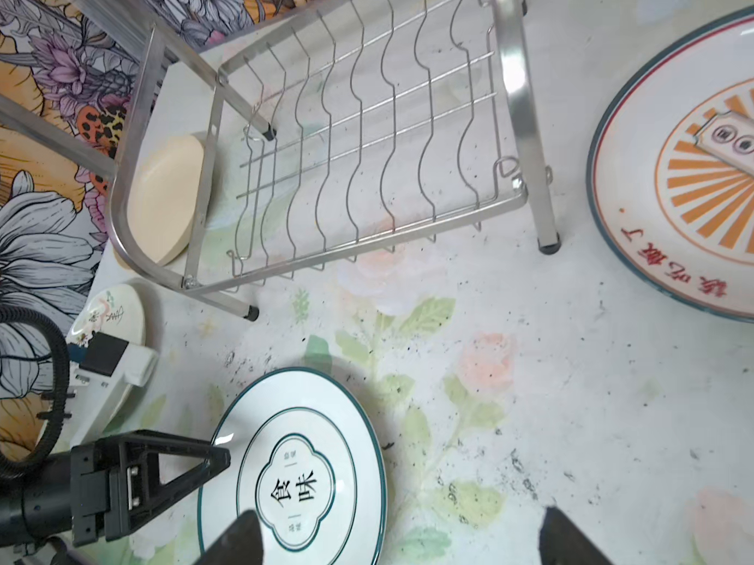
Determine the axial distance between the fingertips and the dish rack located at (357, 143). about 14.7 in
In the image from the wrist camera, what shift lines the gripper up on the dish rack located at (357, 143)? left: 1.6 in, then up: 2.7 in
